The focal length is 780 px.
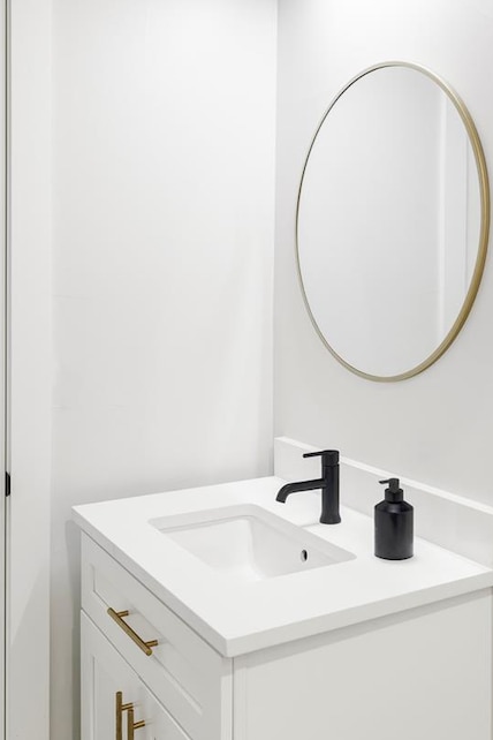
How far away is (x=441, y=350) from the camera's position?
1.50 metres

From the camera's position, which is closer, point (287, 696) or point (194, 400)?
point (287, 696)

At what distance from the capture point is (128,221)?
6.22 feet

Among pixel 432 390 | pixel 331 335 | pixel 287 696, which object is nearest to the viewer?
pixel 287 696

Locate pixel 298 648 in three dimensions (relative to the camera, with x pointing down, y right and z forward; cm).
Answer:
(43, 8, 121)

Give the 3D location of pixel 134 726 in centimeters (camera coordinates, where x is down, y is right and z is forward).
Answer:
(68, -21, 150)

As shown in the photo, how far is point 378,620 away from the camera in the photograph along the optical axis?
1281mm

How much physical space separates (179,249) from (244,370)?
36 centimetres

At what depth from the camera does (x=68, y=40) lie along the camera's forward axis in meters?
1.81

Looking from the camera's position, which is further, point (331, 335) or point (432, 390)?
point (331, 335)

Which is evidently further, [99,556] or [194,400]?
[194,400]

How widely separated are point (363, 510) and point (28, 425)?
78 cm

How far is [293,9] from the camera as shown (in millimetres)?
1970

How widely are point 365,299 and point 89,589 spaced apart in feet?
2.93

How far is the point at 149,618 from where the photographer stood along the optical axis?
1428mm

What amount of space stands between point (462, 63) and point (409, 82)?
0.14 metres

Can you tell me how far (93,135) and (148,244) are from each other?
0.92 feet

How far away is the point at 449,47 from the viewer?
1470 millimetres

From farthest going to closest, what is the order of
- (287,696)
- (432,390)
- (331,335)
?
(331,335) → (432,390) → (287,696)

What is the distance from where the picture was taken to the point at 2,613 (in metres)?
1.83

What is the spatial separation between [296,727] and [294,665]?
0.33ft

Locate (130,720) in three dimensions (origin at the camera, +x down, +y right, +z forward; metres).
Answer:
(0.67, -0.22, 1.50)

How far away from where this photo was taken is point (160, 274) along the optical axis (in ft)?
6.37
